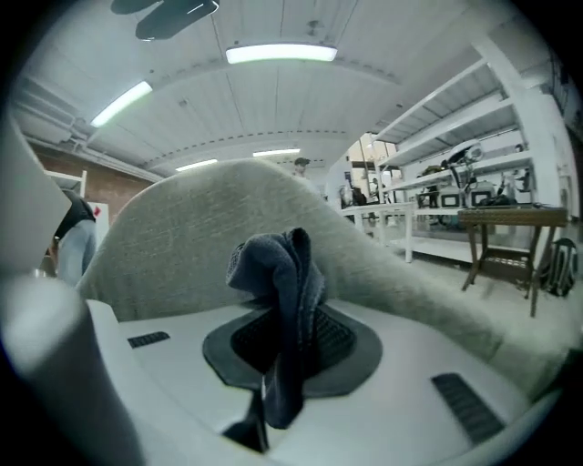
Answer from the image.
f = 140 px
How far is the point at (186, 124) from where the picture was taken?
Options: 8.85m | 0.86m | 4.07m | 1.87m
1.87m
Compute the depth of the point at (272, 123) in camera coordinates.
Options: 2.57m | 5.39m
2.57m
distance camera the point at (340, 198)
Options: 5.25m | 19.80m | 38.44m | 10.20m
5.25m
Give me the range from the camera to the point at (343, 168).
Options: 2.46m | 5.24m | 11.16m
5.24m
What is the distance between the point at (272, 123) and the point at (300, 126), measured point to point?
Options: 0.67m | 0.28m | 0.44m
0.67m
